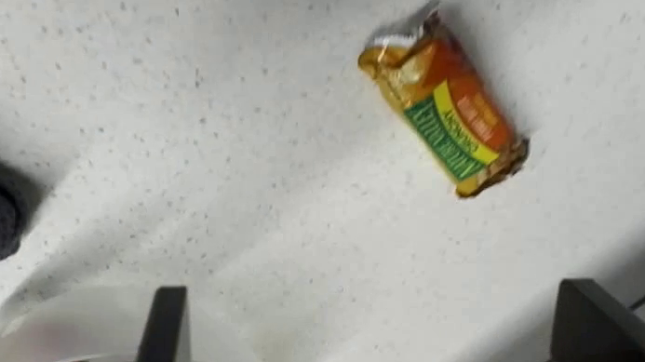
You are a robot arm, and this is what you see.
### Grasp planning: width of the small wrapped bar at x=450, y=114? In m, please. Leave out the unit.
0.040

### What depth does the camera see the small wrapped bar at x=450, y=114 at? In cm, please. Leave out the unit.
32.1

